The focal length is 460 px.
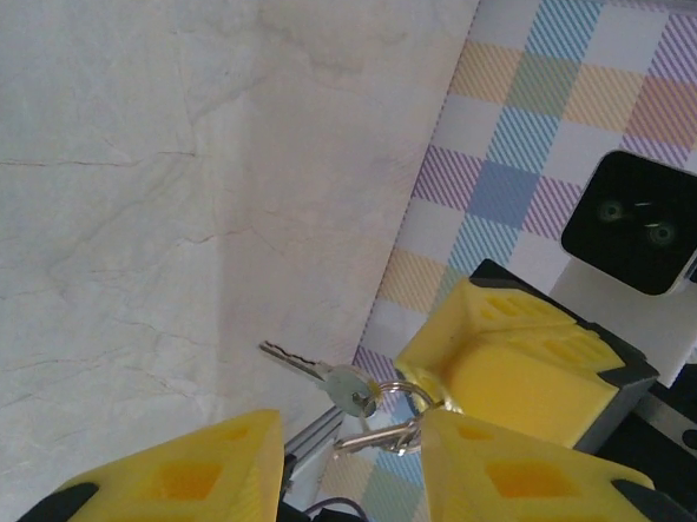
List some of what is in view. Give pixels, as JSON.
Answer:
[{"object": "key ring", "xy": [406, 395]}]

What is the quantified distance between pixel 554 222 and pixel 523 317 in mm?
622

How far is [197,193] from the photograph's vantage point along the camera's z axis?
249 mm

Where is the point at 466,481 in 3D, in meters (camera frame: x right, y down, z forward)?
(0.016, 0.030, 0.063)

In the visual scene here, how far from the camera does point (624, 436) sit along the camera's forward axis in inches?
6.01

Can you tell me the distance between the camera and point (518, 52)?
2.310ft

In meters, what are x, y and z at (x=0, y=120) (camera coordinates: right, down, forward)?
(-0.112, -0.045, 0.148)

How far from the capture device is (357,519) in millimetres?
468

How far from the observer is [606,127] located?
0.666 metres

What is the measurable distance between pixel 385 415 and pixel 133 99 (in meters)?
0.676

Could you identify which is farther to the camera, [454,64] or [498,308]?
[454,64]

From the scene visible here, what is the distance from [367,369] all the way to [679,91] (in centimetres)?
61.5

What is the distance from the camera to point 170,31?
0.640 feet

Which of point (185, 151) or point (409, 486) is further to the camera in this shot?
point (409, 486)

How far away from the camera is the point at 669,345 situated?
6.43 inches

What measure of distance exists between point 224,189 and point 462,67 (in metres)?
0.588

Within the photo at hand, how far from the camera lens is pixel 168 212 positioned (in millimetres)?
233

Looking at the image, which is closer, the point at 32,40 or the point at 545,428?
the point at 545,428
